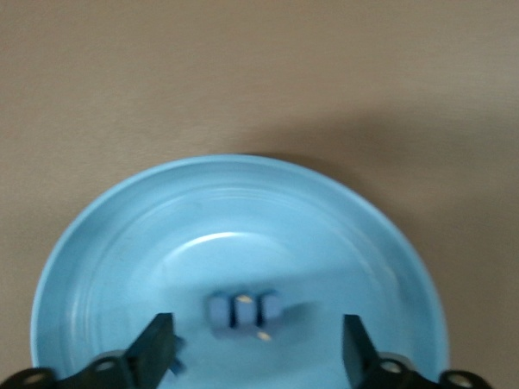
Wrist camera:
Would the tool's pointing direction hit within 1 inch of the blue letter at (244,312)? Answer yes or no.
Yes

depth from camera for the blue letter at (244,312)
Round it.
7 inches

